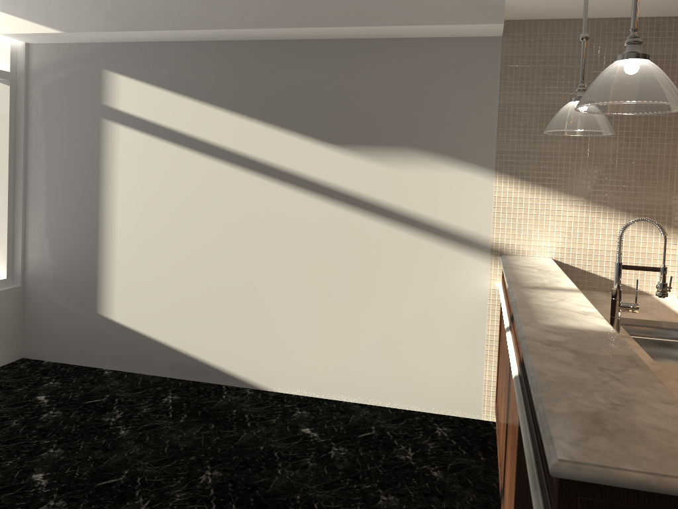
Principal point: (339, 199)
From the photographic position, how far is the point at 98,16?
407cm

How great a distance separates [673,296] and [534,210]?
0.96 metres

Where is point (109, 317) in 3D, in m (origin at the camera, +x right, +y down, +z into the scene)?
(-1.76, 0.90, 4.48)

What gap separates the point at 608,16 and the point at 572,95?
1.65 ft

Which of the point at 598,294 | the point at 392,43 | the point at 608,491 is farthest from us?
the point at 392,43

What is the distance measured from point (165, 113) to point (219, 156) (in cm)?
54

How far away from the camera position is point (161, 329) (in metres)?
4.37

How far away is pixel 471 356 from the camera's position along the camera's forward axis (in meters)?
3.84

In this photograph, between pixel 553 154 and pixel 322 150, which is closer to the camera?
pixel 553 154

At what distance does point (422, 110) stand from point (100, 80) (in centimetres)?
244

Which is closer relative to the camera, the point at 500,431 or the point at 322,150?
the point at 500,431

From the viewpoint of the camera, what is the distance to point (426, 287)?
3893mm

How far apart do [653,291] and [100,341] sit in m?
3.90

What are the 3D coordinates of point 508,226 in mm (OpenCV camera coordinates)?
(1086, 178, 3754)

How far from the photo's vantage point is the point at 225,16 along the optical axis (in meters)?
3.85

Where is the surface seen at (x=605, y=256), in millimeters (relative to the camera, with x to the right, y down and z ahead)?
(1651, 353, 3622)

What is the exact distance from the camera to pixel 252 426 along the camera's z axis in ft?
11.8

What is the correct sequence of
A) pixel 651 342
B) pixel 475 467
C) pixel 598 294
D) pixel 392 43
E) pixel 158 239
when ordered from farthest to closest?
1. pixel 158 239
2. pixel 392 43
3. pixel 598 294
4. pixel 475 467
5. pixel 651 342

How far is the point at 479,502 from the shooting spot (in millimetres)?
2851

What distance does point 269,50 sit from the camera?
4103mm

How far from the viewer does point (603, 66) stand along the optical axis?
359 centimetres

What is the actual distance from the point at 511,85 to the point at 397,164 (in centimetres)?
88

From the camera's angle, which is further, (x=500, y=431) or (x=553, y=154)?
(x=553, y=154)
